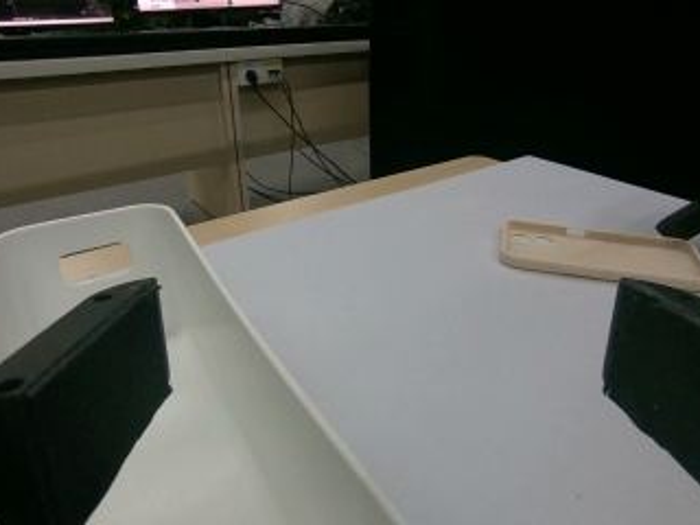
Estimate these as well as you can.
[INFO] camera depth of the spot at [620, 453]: 25.1cm.
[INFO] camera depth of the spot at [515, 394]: 28.9cm.
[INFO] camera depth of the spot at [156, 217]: 29.2cm.
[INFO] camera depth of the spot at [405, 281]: 40.4cm.
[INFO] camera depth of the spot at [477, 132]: 139.5cm.
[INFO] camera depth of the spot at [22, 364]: 6.1cm.
